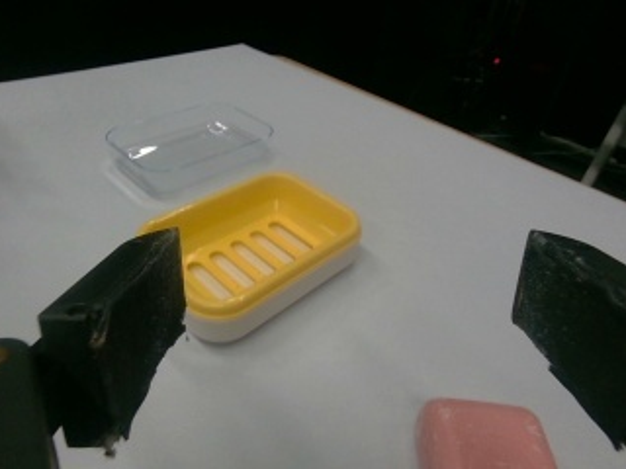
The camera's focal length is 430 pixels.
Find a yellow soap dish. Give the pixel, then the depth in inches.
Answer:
(255,253), 11.3 inches
